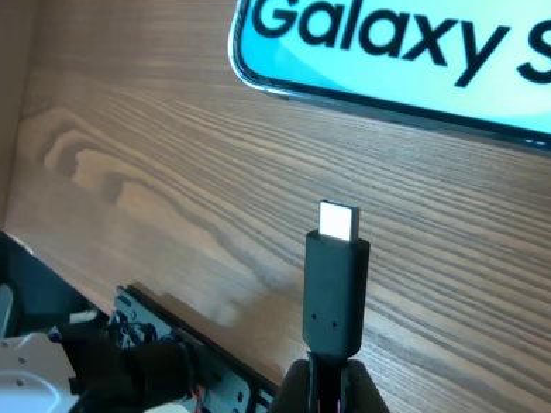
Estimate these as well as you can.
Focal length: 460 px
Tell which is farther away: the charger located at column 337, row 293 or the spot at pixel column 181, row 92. The spot at pixel column 181, row 92.
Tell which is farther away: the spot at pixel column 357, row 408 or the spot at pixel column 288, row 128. The spot at pixel column 288, row 128.
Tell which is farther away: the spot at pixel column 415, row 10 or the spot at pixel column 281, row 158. The spot at pixel column 281, row 158.
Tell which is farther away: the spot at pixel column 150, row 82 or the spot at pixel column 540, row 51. The spot at pixel column 150, row 82.
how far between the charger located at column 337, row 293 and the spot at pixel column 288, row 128 Roughly 14.2 inches.
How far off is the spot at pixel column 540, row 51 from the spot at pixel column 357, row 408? Roughly 2.3 inches.
